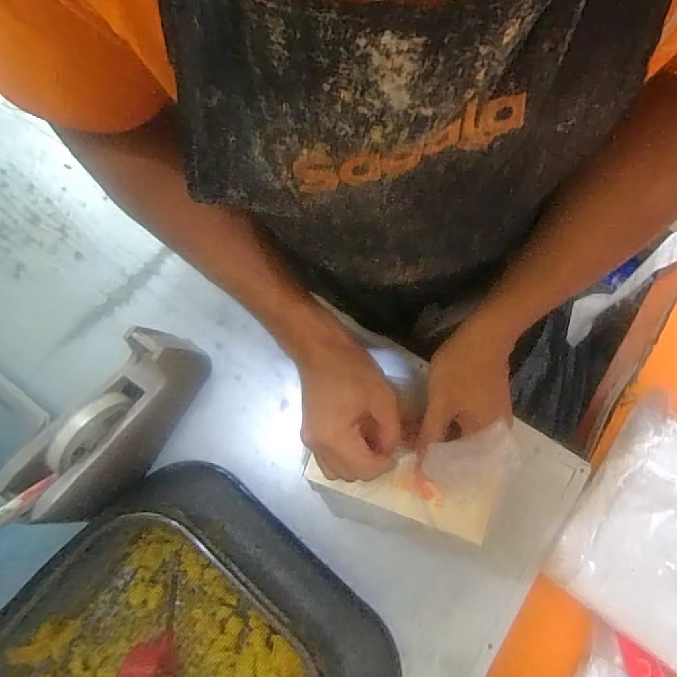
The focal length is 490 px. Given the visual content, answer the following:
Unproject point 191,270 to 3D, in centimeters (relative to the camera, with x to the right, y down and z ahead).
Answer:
(-17.4, -8.2, 58.9)

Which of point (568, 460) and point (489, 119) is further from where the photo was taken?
point (568, 460)

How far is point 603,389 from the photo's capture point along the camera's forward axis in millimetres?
581

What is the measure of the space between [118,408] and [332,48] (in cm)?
40.3

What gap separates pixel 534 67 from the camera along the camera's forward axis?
0.204 metres

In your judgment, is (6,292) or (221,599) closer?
(221,599)

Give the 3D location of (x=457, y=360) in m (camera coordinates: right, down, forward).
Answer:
(0.100, 0.018, 0.402)

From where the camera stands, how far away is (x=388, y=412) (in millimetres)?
406

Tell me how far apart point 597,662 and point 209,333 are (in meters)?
0.513

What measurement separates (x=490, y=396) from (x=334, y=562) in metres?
0.246

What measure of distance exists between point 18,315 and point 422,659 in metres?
0.582

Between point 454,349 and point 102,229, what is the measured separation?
47.0cm

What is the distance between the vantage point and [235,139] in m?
0.220

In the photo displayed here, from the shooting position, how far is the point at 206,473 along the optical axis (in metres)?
0.532

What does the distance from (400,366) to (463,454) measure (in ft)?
0.395

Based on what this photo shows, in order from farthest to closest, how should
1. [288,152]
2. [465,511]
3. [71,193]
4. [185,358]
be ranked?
[71,193] → [185,358] → [465,511] → [288,152]

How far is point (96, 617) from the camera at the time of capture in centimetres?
50.2

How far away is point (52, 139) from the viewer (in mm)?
648

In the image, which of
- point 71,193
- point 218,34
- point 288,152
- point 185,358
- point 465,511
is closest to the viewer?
point 218,34

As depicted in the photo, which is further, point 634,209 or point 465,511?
point 465,511

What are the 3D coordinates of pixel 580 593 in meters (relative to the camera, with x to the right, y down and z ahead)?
(0.230, 0.241, 0.461)

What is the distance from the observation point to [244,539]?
0.511m

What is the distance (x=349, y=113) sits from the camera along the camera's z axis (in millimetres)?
203
